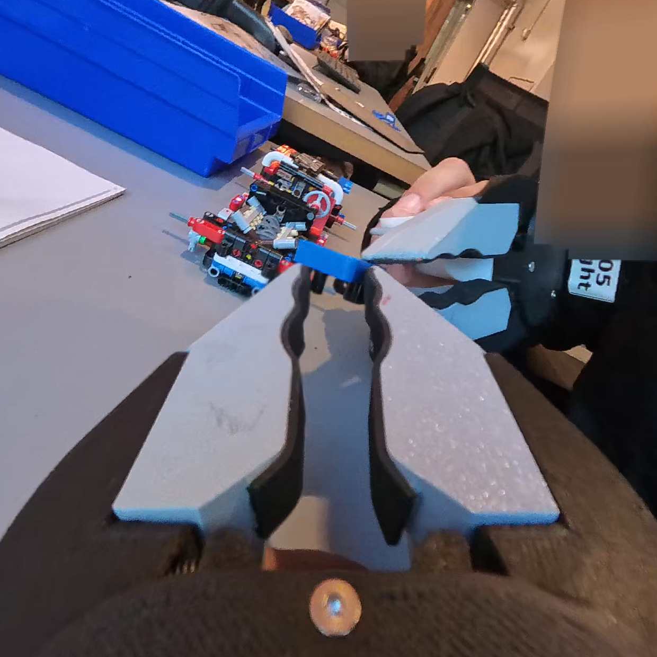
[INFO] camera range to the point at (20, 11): 35.6 cm.
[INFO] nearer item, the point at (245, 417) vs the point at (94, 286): The point at (245, 417).
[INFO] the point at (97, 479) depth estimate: 7.0 cm.
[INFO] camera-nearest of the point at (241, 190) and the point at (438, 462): The point at (438, 462).
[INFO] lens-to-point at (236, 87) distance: 36.4 cm.
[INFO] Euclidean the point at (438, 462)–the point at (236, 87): 38.8 cm.
